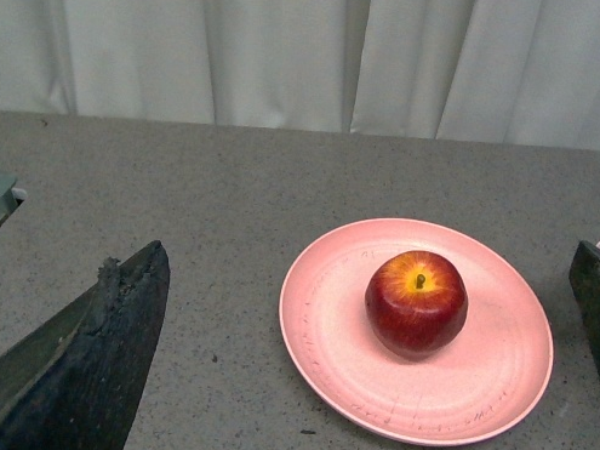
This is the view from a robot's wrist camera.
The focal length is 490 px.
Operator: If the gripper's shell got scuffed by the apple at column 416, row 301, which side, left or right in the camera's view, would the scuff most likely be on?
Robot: Right
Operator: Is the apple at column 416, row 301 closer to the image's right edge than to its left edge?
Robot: Yes
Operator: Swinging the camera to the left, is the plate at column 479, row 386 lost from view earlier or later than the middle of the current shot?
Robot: Earlier
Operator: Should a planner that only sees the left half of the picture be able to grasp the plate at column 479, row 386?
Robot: No
